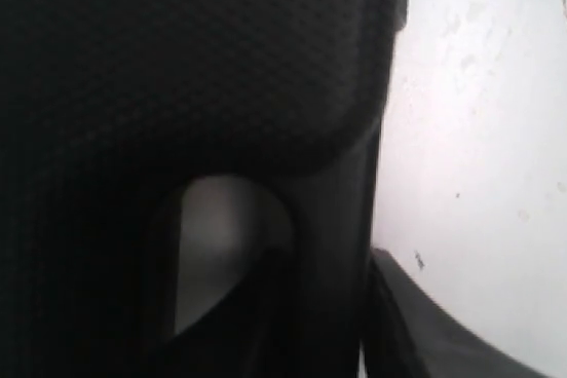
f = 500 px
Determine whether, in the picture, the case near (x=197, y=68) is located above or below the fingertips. above
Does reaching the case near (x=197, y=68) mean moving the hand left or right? left
